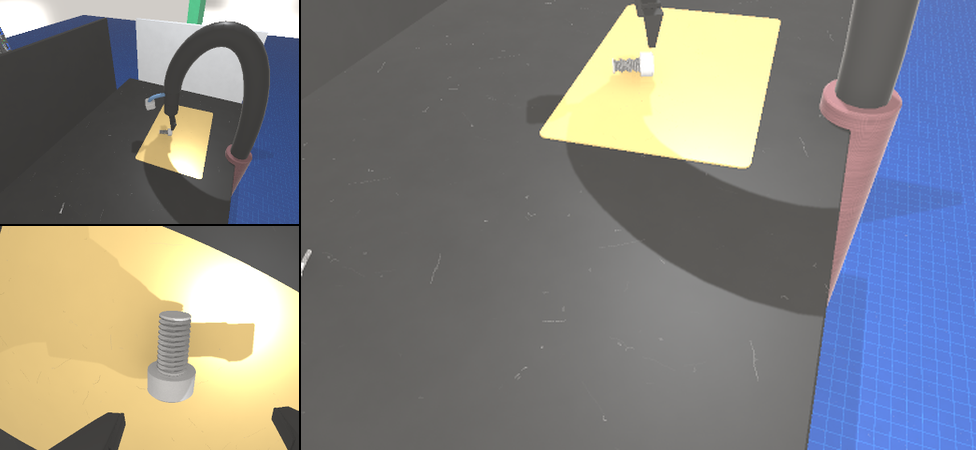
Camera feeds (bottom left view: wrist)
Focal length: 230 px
### Say the depth of the bolt @ column 172, row 360. Give it in inches.
5.4 in.

### Estimate the distance between the camera and the point at column 173, row 386. Give it in inches.
5.3 in.

### Find the distance between the point at column 30, row 327 and the camera. Give it in inches.
6.6 in.

### Depth ordering question: the point at column 259, row 371 in front of the point at column 230, row 231 relative to the camera?
No.

